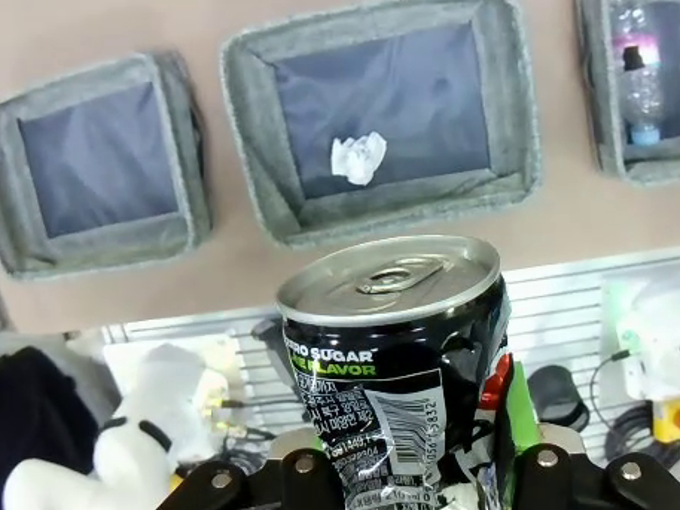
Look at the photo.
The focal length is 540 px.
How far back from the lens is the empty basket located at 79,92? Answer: About 0.568 metres.
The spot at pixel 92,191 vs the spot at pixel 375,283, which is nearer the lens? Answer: The spot at pixel 375,283.
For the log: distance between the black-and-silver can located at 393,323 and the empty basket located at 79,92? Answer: About 0.601 metres.
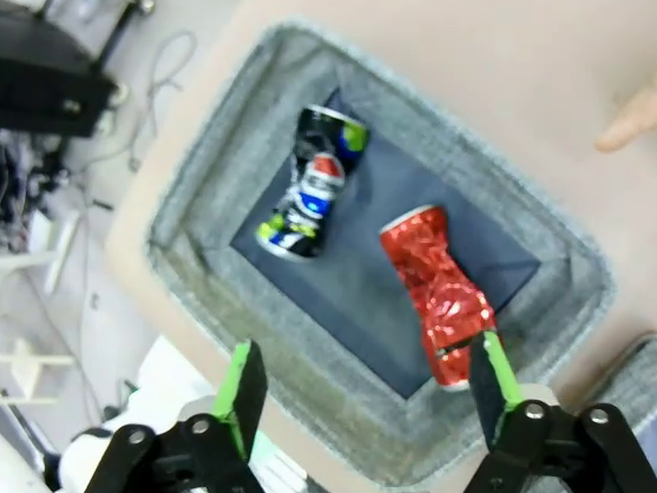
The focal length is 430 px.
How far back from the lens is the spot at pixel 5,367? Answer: About 1.959 metres.
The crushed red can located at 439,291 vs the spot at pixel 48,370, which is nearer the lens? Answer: The crushed red can located at 439,291.
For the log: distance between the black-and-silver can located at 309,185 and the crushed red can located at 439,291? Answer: About 0.119 metres.
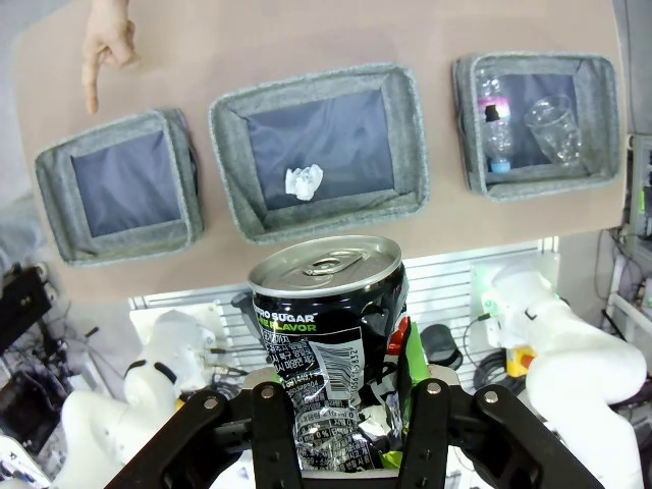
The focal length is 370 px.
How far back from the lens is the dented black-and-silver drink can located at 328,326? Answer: About 0.107 metres.
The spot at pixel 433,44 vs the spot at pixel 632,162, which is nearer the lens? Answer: The spot at pixel 433,44.
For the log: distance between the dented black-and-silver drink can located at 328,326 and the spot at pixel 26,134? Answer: About 0.784 metres.
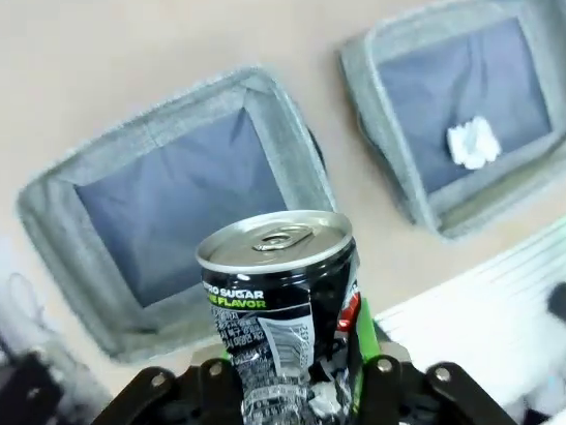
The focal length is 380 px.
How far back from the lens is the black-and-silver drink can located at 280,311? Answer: About 0.106 metres.
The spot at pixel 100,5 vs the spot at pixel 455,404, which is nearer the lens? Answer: The spot at pixel 455,404.
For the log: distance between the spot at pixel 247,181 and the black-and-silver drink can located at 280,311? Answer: About 0.290 metres.
